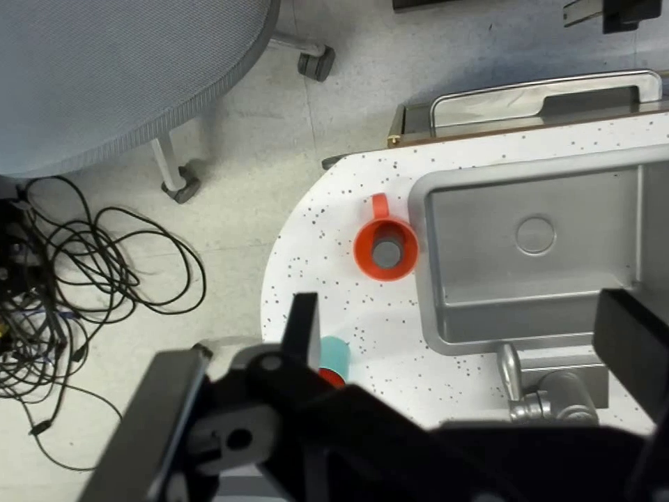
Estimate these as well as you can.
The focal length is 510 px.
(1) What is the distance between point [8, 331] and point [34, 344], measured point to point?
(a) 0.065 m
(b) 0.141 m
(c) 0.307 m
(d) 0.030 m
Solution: (a)
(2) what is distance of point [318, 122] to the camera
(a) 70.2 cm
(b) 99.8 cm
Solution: (b)
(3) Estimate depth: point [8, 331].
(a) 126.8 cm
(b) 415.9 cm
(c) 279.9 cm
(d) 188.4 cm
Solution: (a)
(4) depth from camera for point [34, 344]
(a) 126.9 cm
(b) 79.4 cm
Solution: (a)
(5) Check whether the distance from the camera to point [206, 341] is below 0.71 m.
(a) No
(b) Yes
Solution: (a)
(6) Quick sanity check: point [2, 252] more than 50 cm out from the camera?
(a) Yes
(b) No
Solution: (a)
